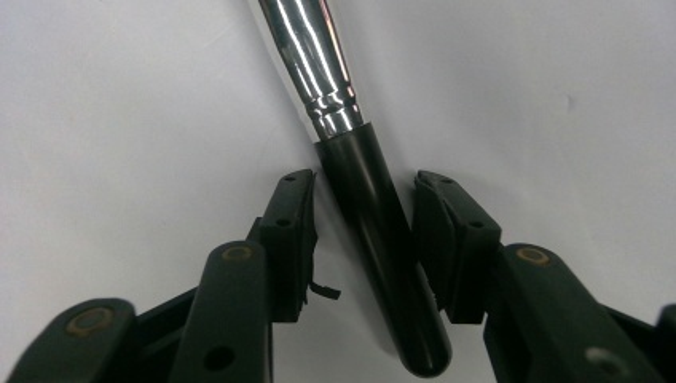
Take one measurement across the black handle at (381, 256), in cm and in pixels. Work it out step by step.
Physical size ≈ 1.2 cm
Edges: (365, 263), (411, 245)
Size in the image = √((411 − 365)² + (263 − 245)²) = 49 px
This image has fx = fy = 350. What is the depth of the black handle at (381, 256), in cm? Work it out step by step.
Distance = focal length × physical size / size in the image = 350 × 1.2 / 49 = 8.6 cm
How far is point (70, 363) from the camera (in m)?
0.045
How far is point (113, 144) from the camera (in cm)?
10.4
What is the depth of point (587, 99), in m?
0.102
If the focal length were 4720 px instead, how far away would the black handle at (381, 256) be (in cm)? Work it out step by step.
Distance = focal length × physical size / size in the image = 4720 × 1.2 / 49 = 115.6 cm
